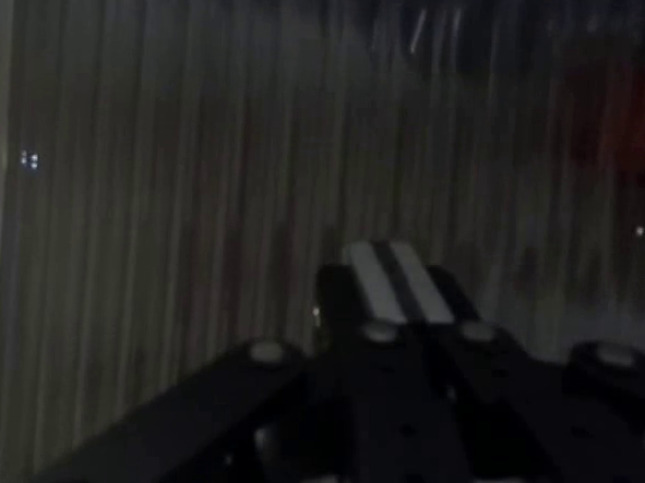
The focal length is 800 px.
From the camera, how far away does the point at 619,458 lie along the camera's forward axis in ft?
0.327

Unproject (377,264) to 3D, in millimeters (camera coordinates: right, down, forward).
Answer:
(10, 4, 160)

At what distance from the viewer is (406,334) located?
0.133 metres

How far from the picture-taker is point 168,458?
96mm

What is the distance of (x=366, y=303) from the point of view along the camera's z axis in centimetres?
14.6

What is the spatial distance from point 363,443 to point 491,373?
1.28 inches

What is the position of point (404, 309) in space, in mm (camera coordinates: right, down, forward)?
(14, 12, 143)

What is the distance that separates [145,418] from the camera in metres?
0.104

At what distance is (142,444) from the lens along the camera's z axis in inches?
3.87

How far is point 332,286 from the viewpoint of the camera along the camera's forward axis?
161 mm

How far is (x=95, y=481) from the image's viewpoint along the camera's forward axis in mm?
91

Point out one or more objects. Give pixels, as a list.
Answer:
- door (283, 123)
